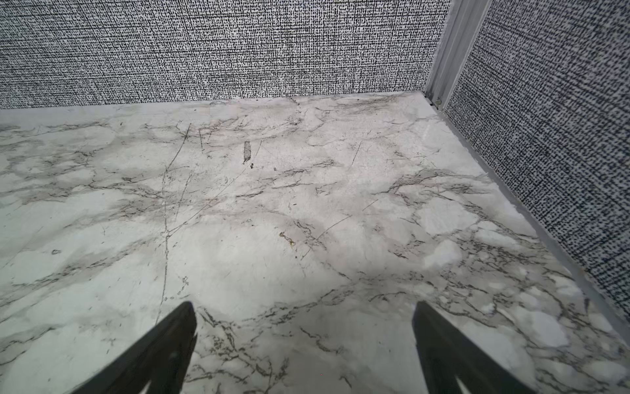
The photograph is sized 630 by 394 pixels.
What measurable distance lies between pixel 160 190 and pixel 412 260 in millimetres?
273

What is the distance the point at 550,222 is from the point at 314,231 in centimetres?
28.0

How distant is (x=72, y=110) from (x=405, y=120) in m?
0.568

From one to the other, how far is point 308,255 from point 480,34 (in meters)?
0.415

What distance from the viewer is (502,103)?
0.309m

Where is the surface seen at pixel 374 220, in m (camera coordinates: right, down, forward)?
(0.068, 0.029, 0.218)

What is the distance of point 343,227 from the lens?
21.5 centimetres

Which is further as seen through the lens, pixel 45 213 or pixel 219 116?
pixel 219 116

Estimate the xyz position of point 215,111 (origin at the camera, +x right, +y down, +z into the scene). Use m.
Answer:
(-0.152, -0.122, 0.371)

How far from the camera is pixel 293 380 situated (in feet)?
0.460

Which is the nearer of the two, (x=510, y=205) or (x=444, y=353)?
(x=444, y=353)

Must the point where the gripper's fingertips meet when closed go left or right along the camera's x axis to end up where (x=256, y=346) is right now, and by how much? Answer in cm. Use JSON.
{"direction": "left", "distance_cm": 3.3}

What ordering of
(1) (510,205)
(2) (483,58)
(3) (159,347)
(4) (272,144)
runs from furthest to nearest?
1. (2) (483,58)
2. (4) (272,144)
3. (1) (510,205)
4. (3) (159,347)

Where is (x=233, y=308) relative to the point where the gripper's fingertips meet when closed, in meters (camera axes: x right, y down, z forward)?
(-0.054, 0.035, 0.075)

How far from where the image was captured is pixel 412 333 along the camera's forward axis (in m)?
0.155

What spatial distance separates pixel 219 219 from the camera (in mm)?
224

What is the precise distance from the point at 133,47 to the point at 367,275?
50.1cm

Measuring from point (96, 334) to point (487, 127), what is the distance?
500 mm

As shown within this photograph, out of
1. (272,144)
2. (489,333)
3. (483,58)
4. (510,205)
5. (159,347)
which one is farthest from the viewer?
(483,58)

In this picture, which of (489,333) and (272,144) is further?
(272,144)

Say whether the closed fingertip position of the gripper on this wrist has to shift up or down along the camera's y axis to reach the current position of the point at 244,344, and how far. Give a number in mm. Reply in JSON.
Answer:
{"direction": "down", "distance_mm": 51}

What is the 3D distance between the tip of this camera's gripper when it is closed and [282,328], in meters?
0.080

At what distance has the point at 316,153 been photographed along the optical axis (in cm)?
29.0

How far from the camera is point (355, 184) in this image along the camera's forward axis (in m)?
0.251

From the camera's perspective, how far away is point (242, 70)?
408 mm

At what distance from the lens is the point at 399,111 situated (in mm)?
353

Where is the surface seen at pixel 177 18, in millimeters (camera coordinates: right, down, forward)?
(-208, -259, 358)
